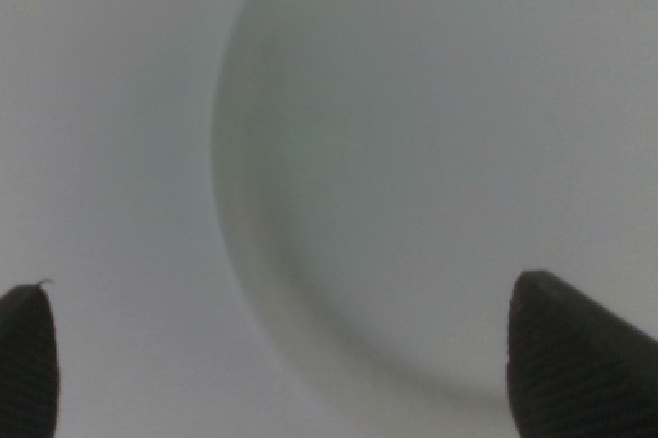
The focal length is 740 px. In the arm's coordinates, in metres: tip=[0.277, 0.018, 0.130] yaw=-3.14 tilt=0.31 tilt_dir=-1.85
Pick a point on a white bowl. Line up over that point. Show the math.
White bowl: pixel (504, 128)
Going straight down, the gripper lands at: (241, 223)
Gap right in the picture ≈ 0.082 m
Gap up in the picture ≈ 0.026 m
Picture right, in the arm's axes = (cos(yaw), sin(yaw)) = (cos(-3.14), sin(-3.14)) = (-1.000, -0.002)
Picture up, in the arm's axes = (-sin(yaw), cos(yaw)) = (0.002, -1.000)
Move = gap right × picture right + gap up × picture up = 0.082 × (-1.000, -0.002) + 0.026 × (0.002, -1.000) = (-0.082, -0.026) m
Target = tip + move = (0.277, 0.018) + (-0.082, -0.026) = (0.195, -0.008) m
Length of the move = √((-0.082)² + (-0.026)²) = 0.086 m
Already lined up (within 0.02 m)? 0.086 ≥ 0.02, so no
